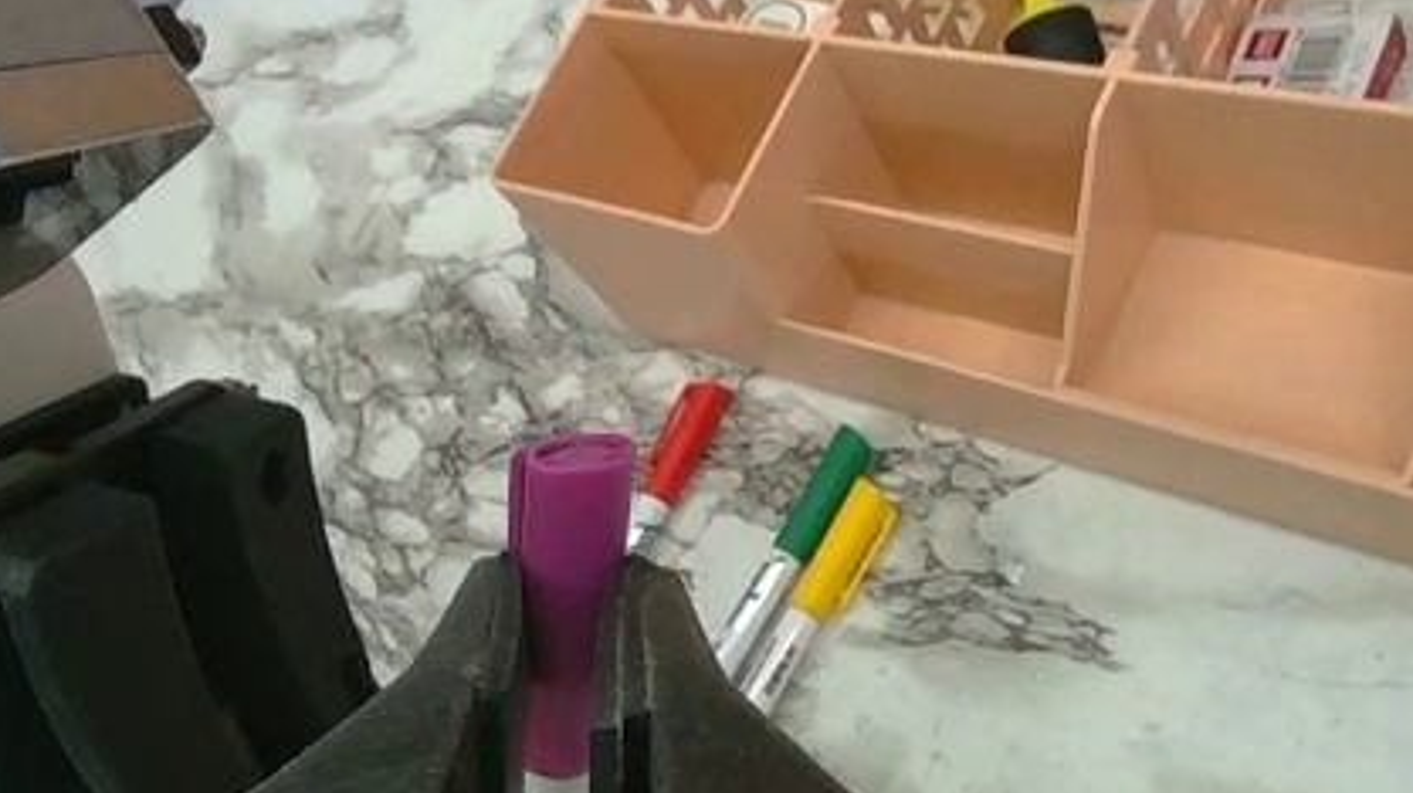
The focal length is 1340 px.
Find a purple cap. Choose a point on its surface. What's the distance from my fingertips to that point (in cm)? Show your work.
Where the fingertips would meet: pixel (575, 590), depth ~ 14.9 cm
Purple cap: pixel (574, 479), depth ~ 13.6 cm
Forward = object depth - fingertip depth = 13.6 - 14.9 = -1.3 cm
Right of the fingertips ~ 0.0 cm
Down from the fingertips ~ -1.3 cm
Straight-line distance = sqrt(forward**2 + right**2 + down**2) = sqrt((-1.3)**2 + 0.0**2 + (-1.3)**2) = 1.8 cm
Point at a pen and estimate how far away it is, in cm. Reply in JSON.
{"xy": [852, 455], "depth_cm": 38.0}
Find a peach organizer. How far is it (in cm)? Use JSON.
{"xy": [1380, 327], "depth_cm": 31.3}
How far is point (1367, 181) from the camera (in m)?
0.292
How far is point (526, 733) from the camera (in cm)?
14.1
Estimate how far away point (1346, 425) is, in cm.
30.8
